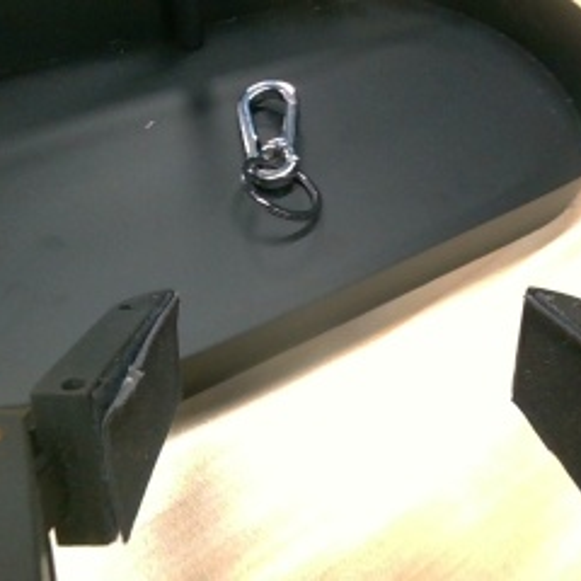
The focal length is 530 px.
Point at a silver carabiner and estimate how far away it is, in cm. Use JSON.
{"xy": [274, 153], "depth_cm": 19.1}
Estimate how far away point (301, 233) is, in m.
0.180
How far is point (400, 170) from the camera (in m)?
0.201
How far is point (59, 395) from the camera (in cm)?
6.5
